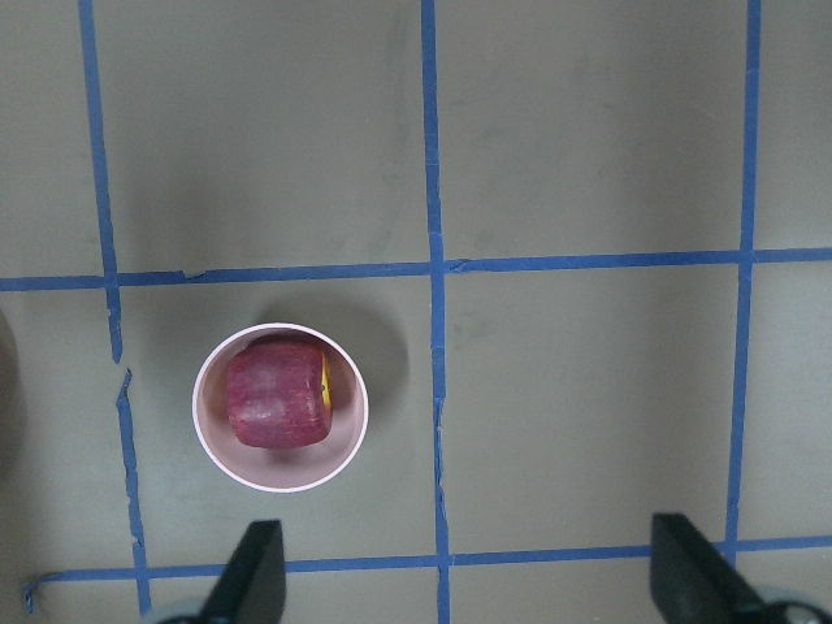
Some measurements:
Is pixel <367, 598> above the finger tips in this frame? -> no
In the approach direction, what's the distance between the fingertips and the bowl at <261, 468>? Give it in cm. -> 26.4
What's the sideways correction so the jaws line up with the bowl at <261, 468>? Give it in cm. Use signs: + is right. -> -12.7
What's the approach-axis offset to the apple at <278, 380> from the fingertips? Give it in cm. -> 24.0
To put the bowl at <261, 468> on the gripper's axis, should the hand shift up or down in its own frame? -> down
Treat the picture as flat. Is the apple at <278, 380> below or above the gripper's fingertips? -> above
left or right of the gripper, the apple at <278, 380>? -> left
